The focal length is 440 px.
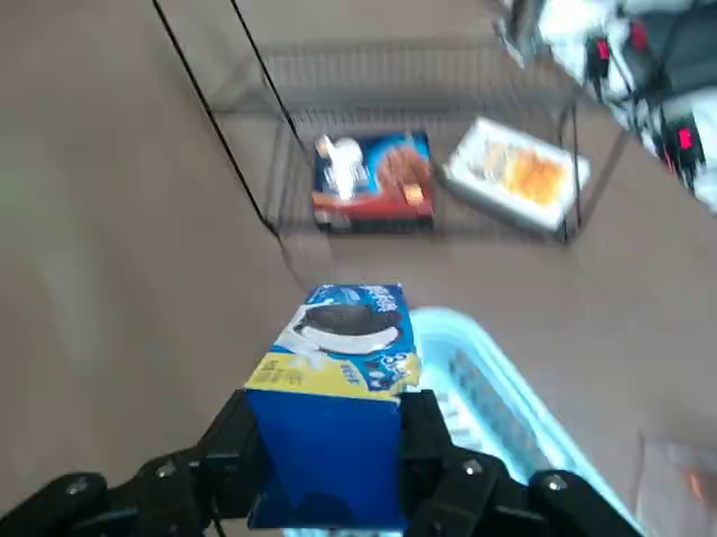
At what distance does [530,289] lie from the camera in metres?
0.559

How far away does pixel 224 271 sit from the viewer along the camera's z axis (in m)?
0.629

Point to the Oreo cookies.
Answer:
(347, 336)

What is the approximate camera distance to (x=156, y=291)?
63.4cm

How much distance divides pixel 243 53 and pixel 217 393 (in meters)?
0.571

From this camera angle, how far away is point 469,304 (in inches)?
22.22

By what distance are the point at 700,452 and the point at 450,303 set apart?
31.8cm

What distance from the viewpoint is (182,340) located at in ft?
1.988

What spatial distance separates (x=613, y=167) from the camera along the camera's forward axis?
59.0 centimetres

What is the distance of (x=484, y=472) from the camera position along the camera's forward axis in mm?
99

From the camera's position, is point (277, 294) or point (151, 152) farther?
point (151, 152)

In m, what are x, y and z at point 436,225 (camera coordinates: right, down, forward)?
(0.102, -0.066, 0.598)

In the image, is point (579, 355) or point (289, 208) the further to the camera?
point (289, 208)

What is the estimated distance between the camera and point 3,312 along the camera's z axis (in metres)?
0.658

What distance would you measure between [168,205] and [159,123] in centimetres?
16.1

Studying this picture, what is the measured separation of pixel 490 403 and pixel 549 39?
569mm

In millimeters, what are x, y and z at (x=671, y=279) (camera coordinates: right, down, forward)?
(387, 7, 537)

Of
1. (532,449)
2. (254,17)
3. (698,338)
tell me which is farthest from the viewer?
(254,17)
